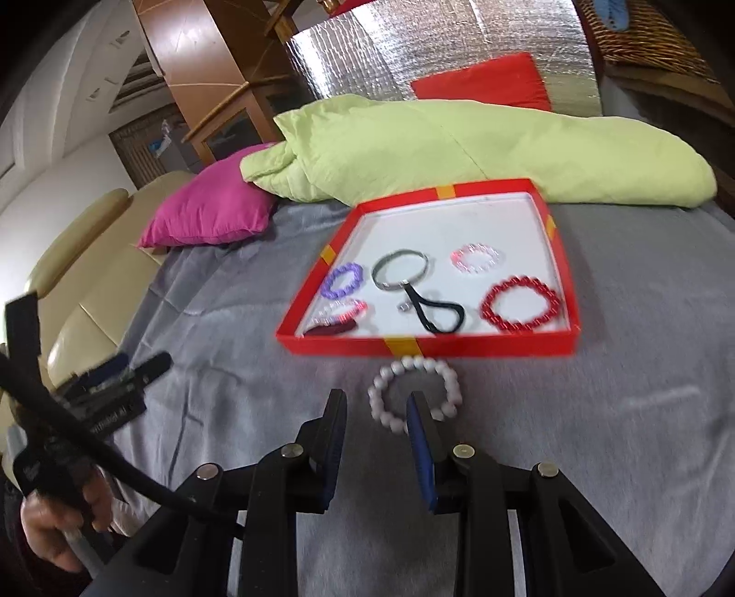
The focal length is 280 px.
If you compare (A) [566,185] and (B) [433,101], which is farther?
(B) [433,101]

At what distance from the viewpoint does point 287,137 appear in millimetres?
431

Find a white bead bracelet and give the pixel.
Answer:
(432, 365)

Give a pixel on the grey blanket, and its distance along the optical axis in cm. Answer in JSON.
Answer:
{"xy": [597, 436], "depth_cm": 11.9}

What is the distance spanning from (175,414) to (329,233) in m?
0.37

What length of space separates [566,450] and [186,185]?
33.16 inches

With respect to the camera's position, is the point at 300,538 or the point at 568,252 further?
the point at 568,252

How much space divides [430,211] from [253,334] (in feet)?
0.93

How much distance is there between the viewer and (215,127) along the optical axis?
73.5cm

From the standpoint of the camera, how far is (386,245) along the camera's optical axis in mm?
344

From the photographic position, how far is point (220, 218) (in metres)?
0.52

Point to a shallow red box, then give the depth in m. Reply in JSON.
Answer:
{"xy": [460, 347], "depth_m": 0.191}

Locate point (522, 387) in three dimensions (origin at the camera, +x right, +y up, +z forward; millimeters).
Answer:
(100, -42, 165)

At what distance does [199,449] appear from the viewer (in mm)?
231

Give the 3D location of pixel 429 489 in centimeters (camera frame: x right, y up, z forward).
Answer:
(1.7, -4.9, 7.2)

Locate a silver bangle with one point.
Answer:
[401, 269]

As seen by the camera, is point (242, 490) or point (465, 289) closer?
point (242, 490)

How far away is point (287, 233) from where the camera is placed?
55.8 centimetres

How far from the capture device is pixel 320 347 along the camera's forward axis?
251 mm

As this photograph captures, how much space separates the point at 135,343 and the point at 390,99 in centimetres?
103.8

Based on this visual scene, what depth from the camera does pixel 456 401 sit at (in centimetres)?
17.4

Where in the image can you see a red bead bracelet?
(522, 303)

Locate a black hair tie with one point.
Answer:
(437, 312)
